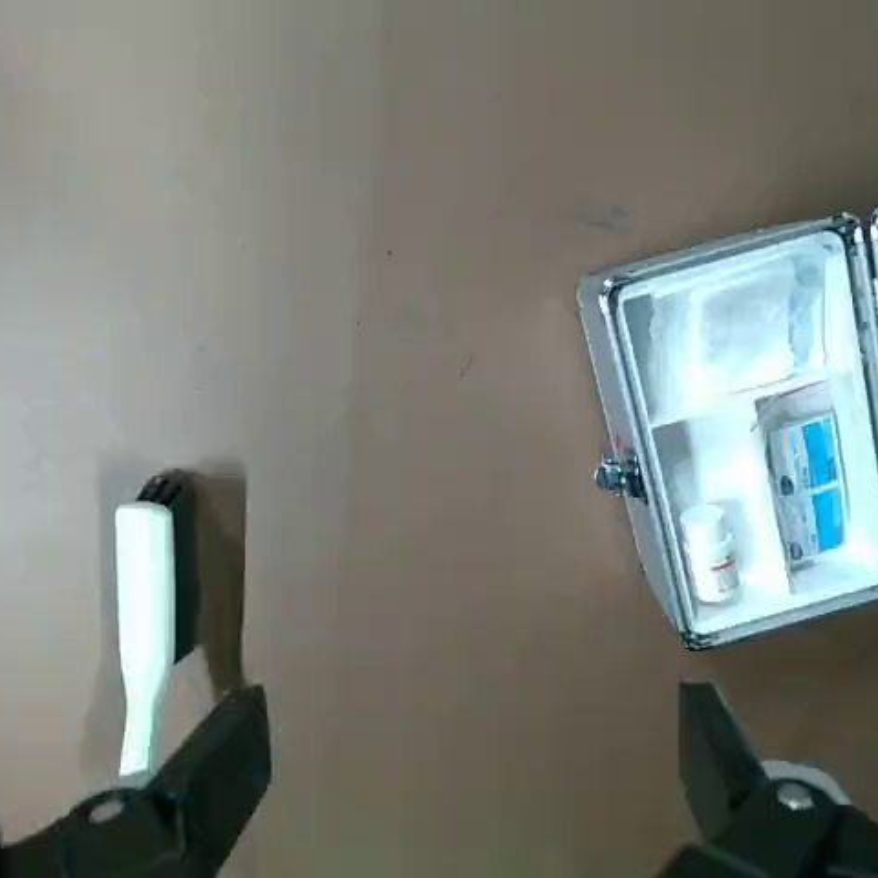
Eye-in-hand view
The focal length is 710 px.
You're trying to reach the small white bottle located at <708, 540>. Move left or right?
Right, as far as I can tell.
Checking alignment with the white brush located at <143, 525>: does the arm go left or right?
I'm going with left.
How much farther forward along the tool axis is the small white bottle located at <708, 540> than the fingertips?
12 in along the approach axis.
The white brush located at <143, 525>: still ahead of the fingertips after they advance 30 in in the direction they face?
no
